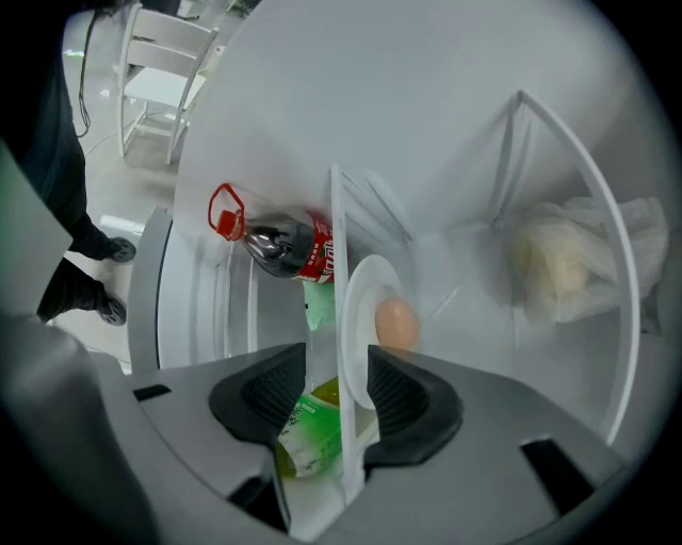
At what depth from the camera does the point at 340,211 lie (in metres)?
0.143

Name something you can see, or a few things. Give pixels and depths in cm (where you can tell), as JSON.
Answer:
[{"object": "dark cola bottle", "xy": [278, 242], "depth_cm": 19.5}, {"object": "green packet", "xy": [310, 441]}, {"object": "crumpled translucent bag", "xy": [575, 261]}, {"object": "pale tan egg", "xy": [395, 321], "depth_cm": 14.4}, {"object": "round white plate", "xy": [361, 302], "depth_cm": 13.5}]

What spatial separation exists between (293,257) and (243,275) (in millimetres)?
104

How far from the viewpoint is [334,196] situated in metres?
0.147

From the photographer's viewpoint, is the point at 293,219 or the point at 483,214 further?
the point at 483,214

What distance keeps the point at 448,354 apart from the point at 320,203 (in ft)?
1.260

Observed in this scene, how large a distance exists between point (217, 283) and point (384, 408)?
0.344 metres

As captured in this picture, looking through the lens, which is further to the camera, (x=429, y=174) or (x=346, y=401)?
(x=429, y=174)

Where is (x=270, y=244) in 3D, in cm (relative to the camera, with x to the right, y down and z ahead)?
(-8.9, -3.1, 19.2)

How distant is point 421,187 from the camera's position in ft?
0.643

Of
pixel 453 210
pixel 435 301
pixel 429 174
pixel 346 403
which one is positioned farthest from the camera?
pixel 435 301

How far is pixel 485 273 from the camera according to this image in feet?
0.873

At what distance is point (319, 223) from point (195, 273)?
0.921 feet

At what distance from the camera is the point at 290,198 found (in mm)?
206

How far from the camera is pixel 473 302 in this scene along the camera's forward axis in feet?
0.895

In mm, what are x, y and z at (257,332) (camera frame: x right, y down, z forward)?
(-132, 101, 229)

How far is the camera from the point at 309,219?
222 millimetres

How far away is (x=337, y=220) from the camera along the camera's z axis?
0.139 meters
